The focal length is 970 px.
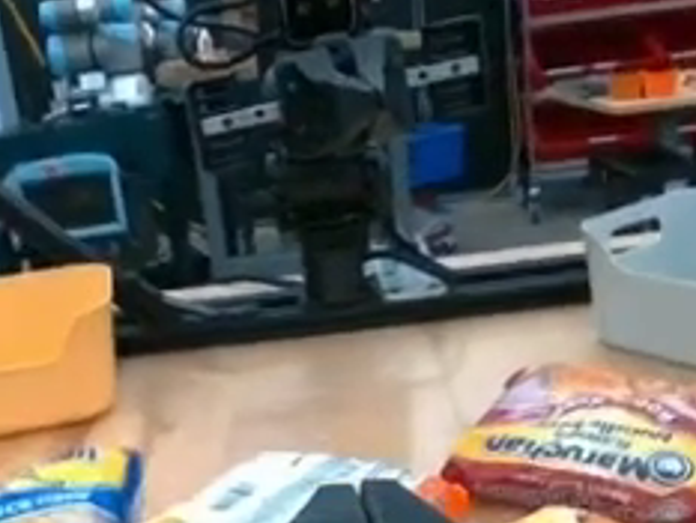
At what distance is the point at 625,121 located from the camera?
328.3 centimetres

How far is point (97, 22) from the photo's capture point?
108.60 inches

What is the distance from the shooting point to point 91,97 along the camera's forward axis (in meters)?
2.807

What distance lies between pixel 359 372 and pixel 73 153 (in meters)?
2.227

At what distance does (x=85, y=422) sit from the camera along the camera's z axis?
626mm

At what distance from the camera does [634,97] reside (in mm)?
3052

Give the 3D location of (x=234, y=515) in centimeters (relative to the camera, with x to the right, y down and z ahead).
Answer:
(-5.1, 11.3, 41.8)

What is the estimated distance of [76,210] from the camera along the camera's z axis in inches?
106.23

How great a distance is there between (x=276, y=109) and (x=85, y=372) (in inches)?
8.12

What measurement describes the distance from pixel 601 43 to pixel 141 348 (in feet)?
12.841

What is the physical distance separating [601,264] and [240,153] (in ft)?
0.811

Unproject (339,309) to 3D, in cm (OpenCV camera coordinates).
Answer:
(-0.9, 3.8, 75.3)

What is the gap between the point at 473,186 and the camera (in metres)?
4.618

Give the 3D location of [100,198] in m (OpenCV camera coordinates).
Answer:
(-0.704, -0.174, 2.693)

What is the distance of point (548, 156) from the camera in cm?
420.2

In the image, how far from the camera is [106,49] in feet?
9.126
